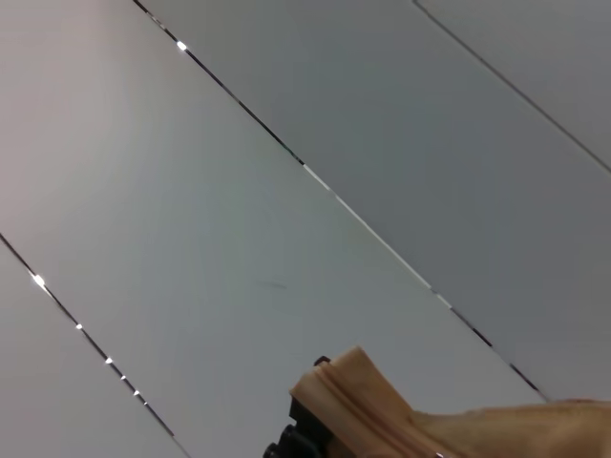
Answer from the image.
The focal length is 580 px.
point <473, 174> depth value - 73.2 cm
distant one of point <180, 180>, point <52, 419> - point <180, 180>
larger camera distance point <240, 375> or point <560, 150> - point <240, 375>
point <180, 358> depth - 80.5 cm
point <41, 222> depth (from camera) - 83.4 cm
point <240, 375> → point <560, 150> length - 50.3 cm
